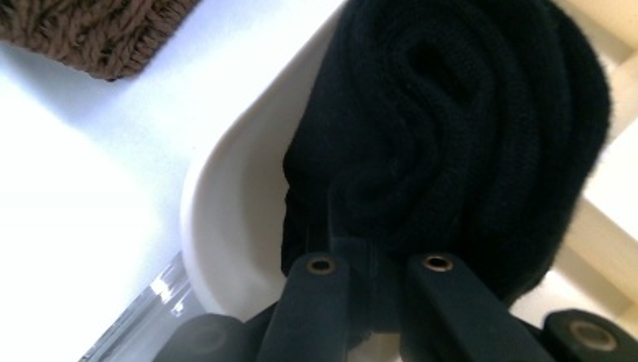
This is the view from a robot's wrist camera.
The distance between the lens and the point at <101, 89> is 158 mm.
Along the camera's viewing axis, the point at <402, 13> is 61 mm out.
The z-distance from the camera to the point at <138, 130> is 155 mm.
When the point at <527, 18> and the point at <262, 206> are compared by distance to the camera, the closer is the point at <527, 18>.
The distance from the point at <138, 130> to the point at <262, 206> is 97 mm.
